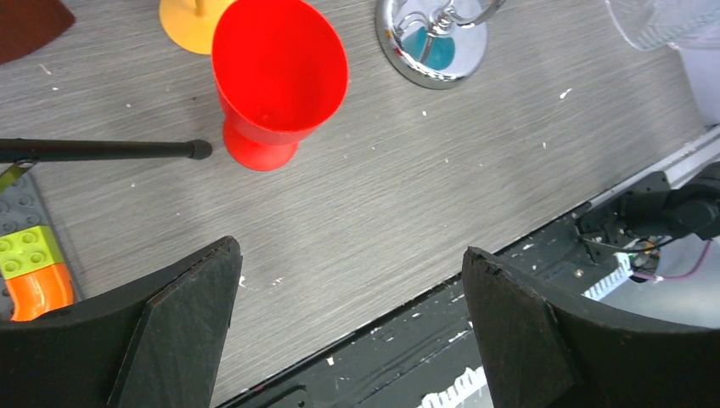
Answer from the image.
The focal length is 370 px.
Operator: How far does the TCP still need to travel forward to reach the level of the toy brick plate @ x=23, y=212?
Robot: 102 millimeters
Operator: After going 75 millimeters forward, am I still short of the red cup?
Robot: yes
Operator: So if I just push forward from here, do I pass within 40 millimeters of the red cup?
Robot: no
